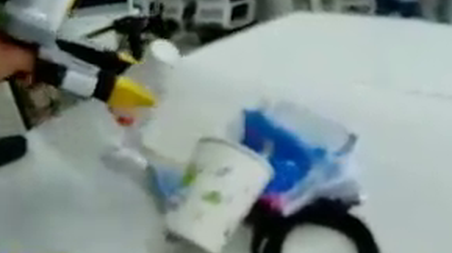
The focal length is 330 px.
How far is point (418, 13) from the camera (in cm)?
227.3
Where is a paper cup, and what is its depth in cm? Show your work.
Position in the image: (229, 175)
Edge pixels: (193, 242), (241, 146)
Span in the image = sqrt((241 - 193)**2 + (242 - 146)**2) = 107 px
True span ~ 8.2 cm
Depth = focal length * true span / span in the image = 330 * 8.2 / 107 = 25.3 cm
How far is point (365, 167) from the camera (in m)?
0.339
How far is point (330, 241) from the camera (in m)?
0.257
